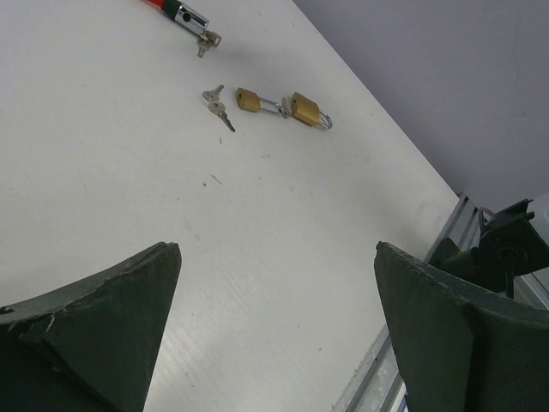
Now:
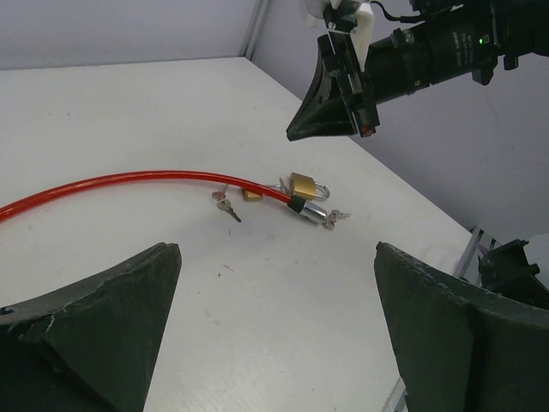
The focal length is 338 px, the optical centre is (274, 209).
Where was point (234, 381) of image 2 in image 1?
[212, 306]
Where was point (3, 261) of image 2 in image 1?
out of view
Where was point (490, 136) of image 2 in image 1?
[505, 97]
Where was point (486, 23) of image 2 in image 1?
moved
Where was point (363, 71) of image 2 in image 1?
moved
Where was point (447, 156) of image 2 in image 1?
[454, 113]
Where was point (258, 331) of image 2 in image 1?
[244, 255]
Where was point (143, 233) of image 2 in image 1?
[115, 116]
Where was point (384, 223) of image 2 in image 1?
[382, 169]
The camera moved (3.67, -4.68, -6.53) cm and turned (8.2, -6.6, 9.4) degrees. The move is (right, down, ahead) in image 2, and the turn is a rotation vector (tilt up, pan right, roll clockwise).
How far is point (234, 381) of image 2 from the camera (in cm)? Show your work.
Same point in image 1: (212, 306)
Lens distortion: small
Corrected for the turn = (212, 306) rotated by (-8.2, 6.6, -9.4) degrees = (271, 365)
Parallax in x = 271 - 234 = 37 px
Pixels from centre = 271 - 274 = -3 px
Depth = (focal length * move right - pixels from centre * move ahead) / parallax = (338 * 3.67 - (-3) * (-6.53)) / 37 = (1240.46 - 19.59) / 37 = 1220.87 / 37 = 33.0 cm
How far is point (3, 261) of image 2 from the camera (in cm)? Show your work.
Same point in image 1: out of view, so can't triangulate
Estimated depth: about 32.6 cm
